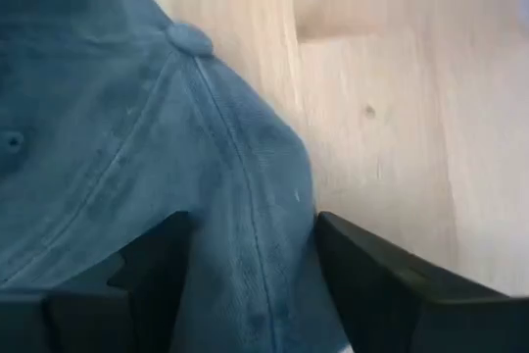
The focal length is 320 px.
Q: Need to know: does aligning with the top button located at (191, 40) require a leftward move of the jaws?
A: yes
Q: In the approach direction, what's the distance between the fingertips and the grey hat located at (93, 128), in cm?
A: 0.7 cm from the fingertips.
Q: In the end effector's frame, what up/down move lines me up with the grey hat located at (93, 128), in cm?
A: You'd move 3.3 cm up.
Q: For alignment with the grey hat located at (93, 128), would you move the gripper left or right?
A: Left.
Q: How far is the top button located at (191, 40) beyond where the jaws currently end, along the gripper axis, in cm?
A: 1.8 cm more.
